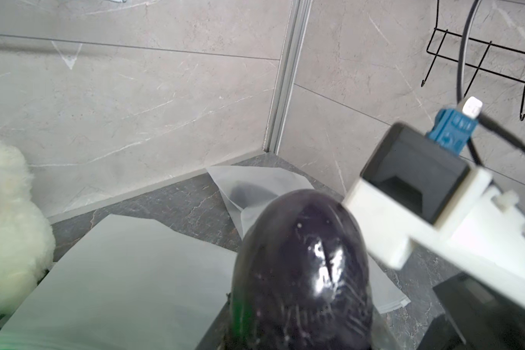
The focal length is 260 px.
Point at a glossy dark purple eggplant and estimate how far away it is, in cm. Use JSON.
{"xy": [301, 295], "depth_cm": 6.2}
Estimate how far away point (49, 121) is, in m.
0.342
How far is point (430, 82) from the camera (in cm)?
52.7
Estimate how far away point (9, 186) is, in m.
0.249
